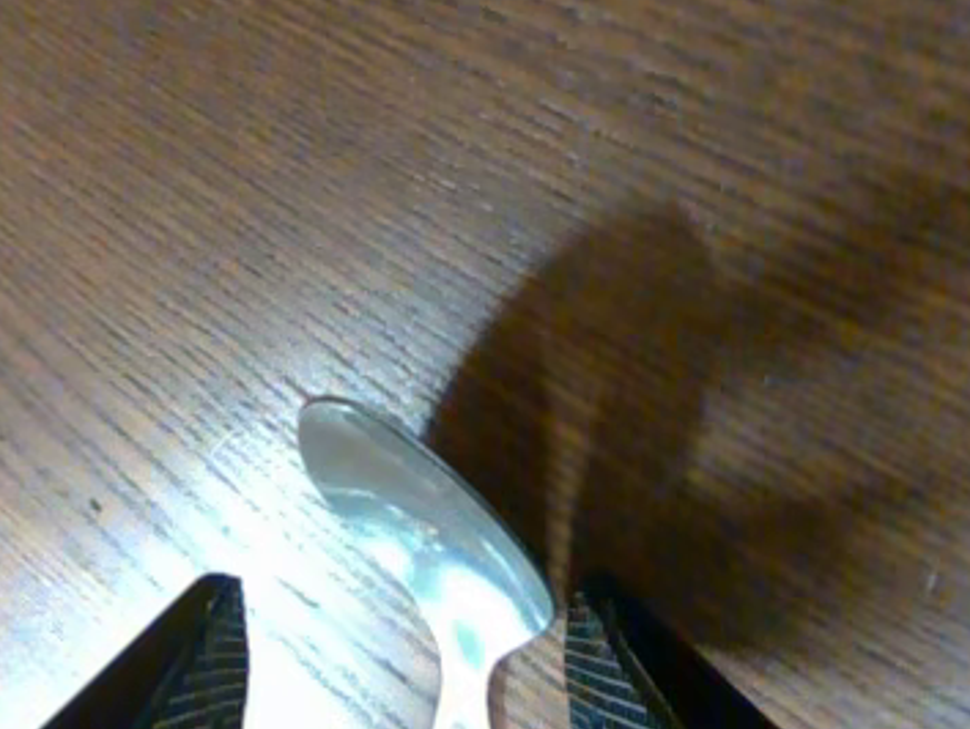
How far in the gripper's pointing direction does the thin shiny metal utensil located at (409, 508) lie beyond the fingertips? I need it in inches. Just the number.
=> 0.5
